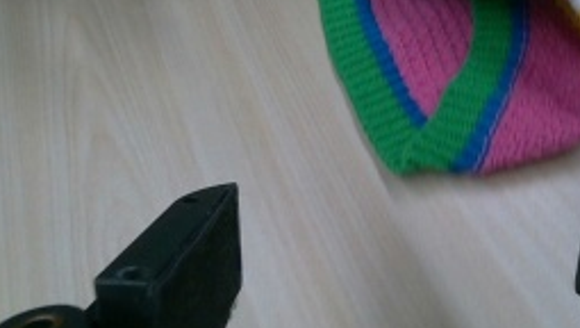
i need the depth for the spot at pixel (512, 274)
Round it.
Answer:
~15cm.
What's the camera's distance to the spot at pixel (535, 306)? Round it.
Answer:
~14cm.
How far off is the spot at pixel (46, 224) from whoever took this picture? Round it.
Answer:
~21cm.
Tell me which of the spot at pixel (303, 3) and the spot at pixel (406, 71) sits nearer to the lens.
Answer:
The spot at pixel (406, 71).
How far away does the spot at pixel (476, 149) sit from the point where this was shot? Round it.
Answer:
~17cm.
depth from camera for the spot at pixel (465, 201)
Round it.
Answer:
~17cm.
